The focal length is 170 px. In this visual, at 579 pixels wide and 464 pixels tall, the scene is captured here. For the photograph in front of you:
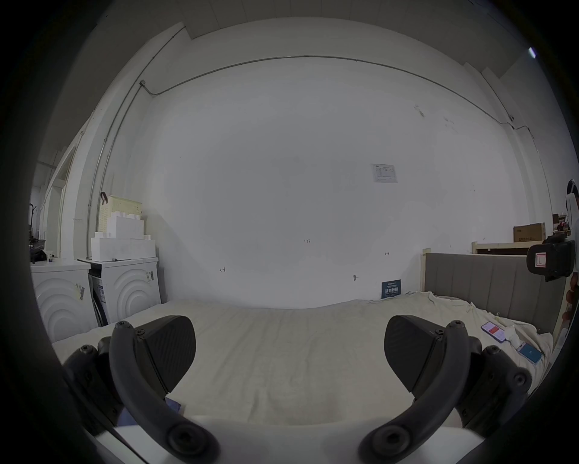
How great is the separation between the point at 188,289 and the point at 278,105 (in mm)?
1804

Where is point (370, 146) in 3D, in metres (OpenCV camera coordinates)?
(0.678, -0.727, 1.218)

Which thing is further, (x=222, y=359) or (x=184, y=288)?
(x=184, y=288)

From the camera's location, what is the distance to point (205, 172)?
4.229 ft

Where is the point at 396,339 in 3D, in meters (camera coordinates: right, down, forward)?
(0.056, 0.056, 0.067)

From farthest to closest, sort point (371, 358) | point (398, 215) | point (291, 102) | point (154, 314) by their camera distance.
point (291, 102), point (398, 215), point (154, 314), point (371, 358)

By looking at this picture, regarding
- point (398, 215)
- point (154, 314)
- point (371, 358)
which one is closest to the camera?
point (371, 358)

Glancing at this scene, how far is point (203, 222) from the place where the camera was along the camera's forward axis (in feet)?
4.131

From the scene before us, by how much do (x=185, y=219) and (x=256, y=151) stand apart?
0.824 metres

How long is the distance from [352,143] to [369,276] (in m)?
1.055

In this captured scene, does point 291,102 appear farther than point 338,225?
Yes

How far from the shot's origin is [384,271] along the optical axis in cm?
114.3

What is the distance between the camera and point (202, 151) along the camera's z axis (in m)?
1.309

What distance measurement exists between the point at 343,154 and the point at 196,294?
1643 millimetres

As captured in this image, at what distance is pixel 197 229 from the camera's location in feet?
4.130

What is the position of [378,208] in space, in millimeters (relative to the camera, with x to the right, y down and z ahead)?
(672, -185, 1181)

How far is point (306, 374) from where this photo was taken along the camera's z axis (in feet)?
1.407

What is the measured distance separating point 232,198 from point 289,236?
1.717 feet

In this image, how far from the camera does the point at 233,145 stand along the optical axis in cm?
128.9

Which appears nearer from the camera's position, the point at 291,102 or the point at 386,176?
the point at 386,176

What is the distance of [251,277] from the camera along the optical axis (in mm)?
1202

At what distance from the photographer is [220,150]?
1.295m

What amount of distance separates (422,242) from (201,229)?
181.1cm
